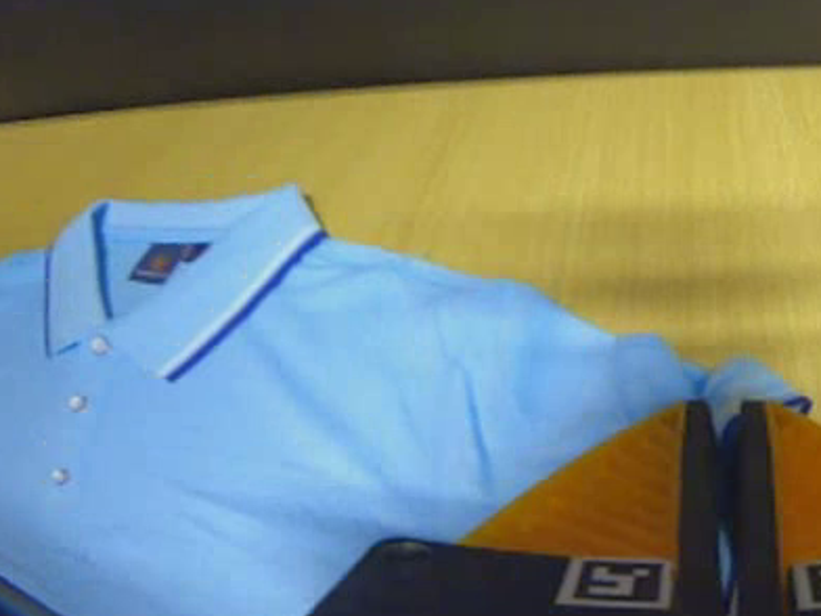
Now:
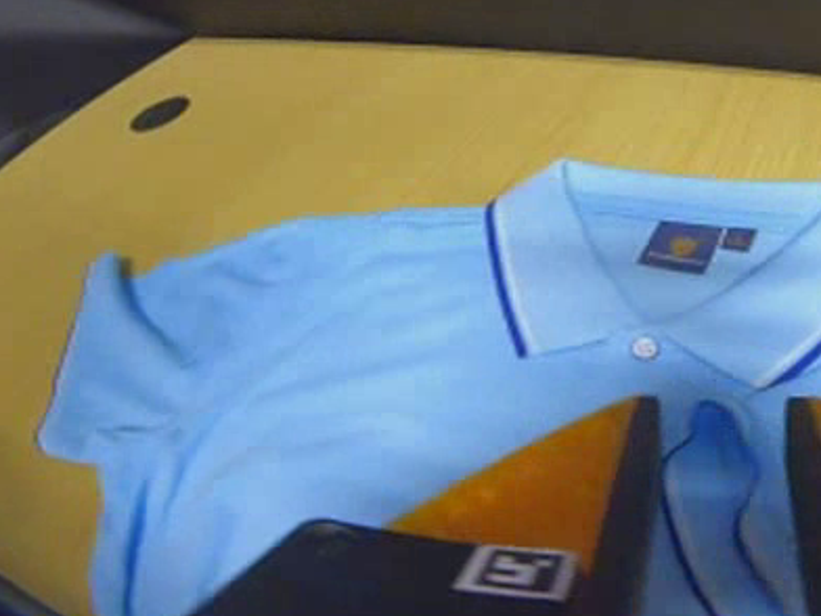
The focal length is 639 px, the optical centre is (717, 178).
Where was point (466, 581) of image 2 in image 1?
on the gripper
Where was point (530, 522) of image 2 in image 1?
on the gripper
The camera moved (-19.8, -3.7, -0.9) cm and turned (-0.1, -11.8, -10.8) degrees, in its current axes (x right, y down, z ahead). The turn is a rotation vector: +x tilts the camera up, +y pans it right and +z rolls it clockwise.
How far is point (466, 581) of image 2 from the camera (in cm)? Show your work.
In image 1: it moves with the camera, so can't triangulate
Estimated depth ≈ 6.0 cm
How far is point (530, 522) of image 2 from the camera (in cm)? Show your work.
In image 1: it moves with the camera, so can't triangulate
Estimated depth ≈ 8.5 cm
